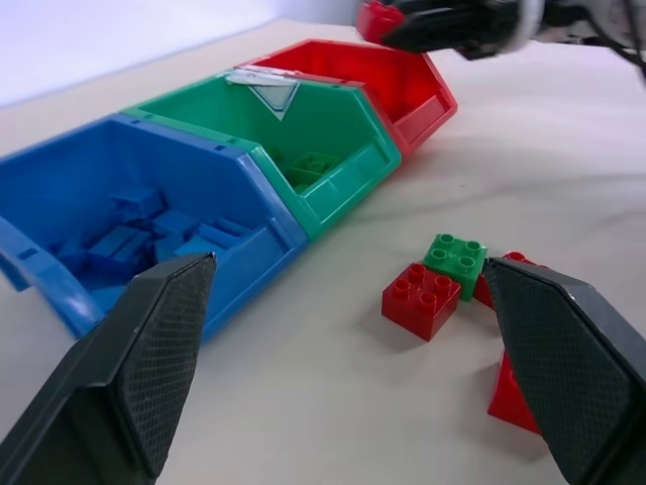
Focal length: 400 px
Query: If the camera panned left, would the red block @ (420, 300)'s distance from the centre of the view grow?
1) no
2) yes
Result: 2) yes
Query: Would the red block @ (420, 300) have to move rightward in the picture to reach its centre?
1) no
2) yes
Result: 1) no
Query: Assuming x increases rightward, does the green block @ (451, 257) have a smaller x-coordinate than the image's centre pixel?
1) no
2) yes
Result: 1) no
